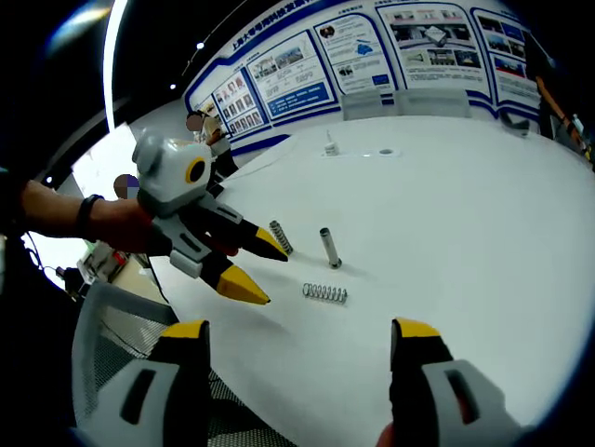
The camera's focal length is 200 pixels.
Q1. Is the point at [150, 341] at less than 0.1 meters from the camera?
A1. no

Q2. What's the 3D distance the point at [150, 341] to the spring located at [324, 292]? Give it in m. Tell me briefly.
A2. That's roughly 0.28 meters.

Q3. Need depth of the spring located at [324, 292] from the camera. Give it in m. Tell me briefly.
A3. That's 0.22 meters.

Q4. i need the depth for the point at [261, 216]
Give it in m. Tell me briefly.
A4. Roughly 0.43 meters.

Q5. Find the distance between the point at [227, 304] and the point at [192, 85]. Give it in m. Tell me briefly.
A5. Looks like 4.71 meters.

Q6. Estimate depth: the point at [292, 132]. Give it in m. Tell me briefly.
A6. Around 2.64 meters.

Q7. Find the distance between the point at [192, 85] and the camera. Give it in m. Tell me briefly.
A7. Depth: 2.85 meters.

